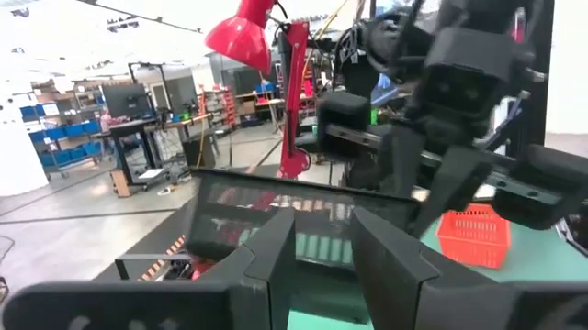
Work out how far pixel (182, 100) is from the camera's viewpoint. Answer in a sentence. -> The estimated depth of pixel (182, 100) from the camera is 15.8 ft.
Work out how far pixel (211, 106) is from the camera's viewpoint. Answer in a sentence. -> The estimated depth of pixel (211, 106) from the camera is 16.8 ft.
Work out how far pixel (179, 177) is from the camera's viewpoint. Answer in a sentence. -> The estimated depth of pixel (179, 177) from the camera is 14.5 ft.
